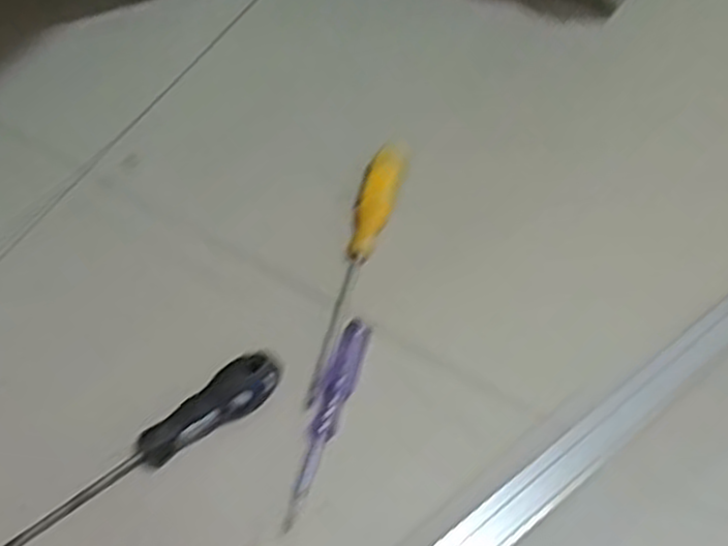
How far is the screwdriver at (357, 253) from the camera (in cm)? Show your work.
Edges: (394, 144), (305, 408)
True size parallel to the image plane ≈ 20.5 cm
Size in the image = √((394 − 305)² + (408 − 144)²) = 279 px
Focal length ≈ 820 px
Depth = focal length × true size / size in the image = 820 × 20.5 / 279 = 60.3 cm
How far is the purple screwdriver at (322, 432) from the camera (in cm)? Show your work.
Edges: (367, 325), (282, 530)
True size parallel to the image plane ≈ 15.1 cm
Size in the image = √((367 − 282)² + (530 − 325)²) = 222 px
Depth = focal length × true size / size in the image = 820 × 15.1 / 222 = 55.8 cm
